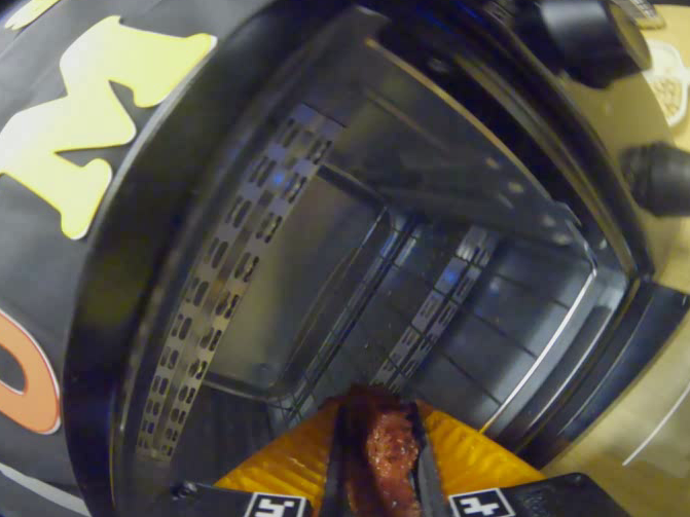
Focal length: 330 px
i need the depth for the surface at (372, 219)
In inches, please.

Approximately 11.3 in.

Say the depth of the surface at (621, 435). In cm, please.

Approximately 9.0 cm.

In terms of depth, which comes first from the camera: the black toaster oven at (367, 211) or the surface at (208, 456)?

The surface at (208, 456).

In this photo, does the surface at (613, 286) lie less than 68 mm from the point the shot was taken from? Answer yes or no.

No.

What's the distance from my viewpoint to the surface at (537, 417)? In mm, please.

Approximately 108 mm.

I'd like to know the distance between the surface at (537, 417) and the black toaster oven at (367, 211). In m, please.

Approximately 0.225 m.

